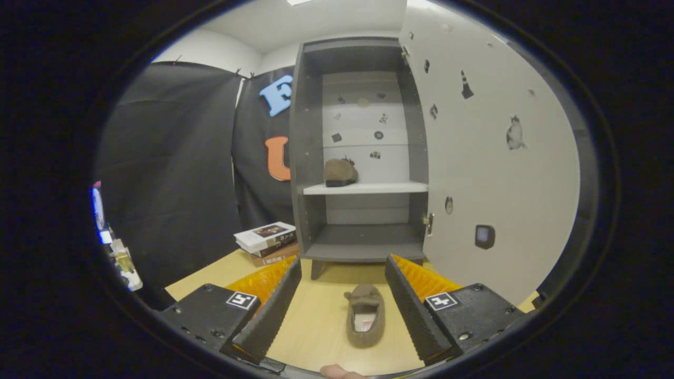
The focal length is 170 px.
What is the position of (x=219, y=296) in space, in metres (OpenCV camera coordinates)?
(-0.065, 0.060, 0.058)

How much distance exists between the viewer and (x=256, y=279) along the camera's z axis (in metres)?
0.095

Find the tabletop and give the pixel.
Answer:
(310,327)

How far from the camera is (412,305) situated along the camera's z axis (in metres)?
0.072

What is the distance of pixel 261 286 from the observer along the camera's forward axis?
0.089m

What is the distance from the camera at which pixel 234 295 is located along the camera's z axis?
0.063 metres

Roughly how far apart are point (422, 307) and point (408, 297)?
0.059 ft

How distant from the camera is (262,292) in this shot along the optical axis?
0.082 metres

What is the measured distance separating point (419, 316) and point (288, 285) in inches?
3.53

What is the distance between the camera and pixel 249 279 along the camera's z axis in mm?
93

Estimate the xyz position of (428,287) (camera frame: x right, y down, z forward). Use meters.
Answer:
(0.054, 0.065, 0.084)

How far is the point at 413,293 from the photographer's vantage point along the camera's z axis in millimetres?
80

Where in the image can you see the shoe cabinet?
(363, 158)

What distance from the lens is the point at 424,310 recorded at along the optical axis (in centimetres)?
6.0
